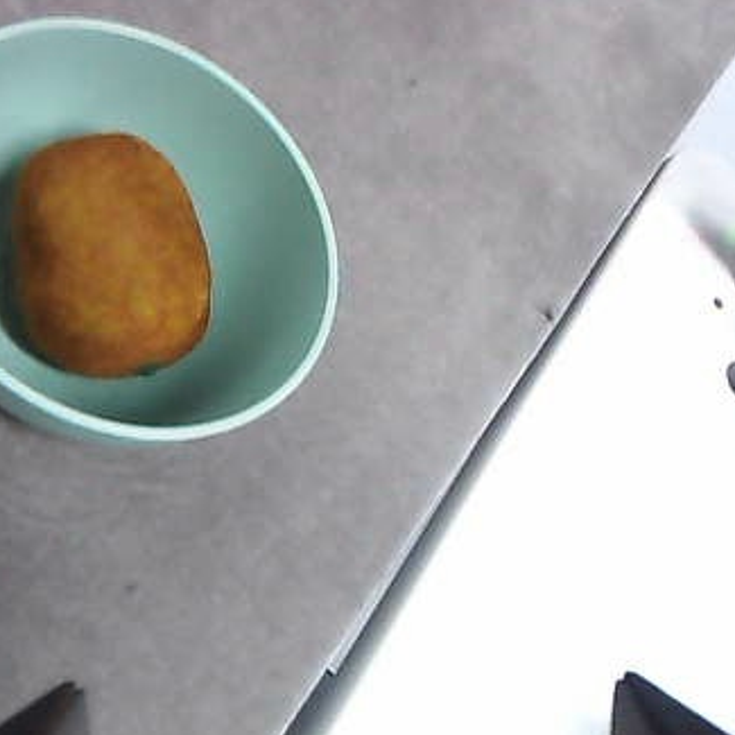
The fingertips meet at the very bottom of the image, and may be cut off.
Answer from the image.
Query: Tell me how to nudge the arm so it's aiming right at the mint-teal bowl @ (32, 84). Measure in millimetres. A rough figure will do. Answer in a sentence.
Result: Centering the claw on the mint-teal bowl @ (32, 84) means moving it 91mm left and 68mm up.
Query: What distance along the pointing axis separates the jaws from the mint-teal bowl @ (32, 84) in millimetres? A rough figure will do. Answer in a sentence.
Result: Projected onto the approach axis, the distance from the fingertips to the mint-teal bowl @ (32, 84) comes to 204mm.
